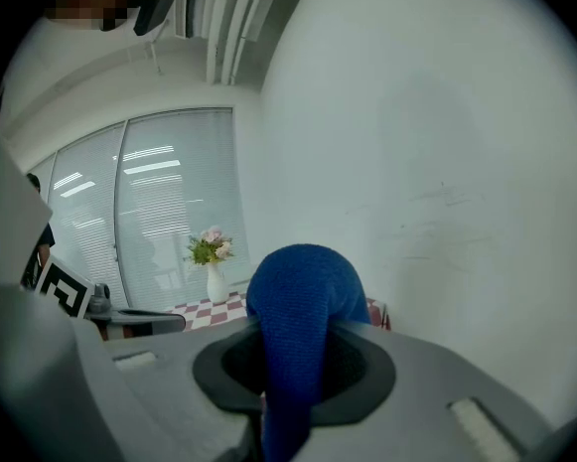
1. which is deeper point (312, 160) or point (414, 133)
Point (312, 160).
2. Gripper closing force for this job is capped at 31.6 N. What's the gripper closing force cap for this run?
The closing force is capped at 31.6 N.
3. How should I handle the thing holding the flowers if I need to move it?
Grip it gently around the body and keep it upright so it doesn't tip or break.
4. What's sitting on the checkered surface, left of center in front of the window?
A white vase of flowers
5. Is point (266, 265) more in the foreground than point (330, 107)?
Yep.
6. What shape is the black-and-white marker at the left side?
Square
7. Point (315, 159) vs the cloth near (303, 313), which is nearer the lens?
The cloth near (303, 313).
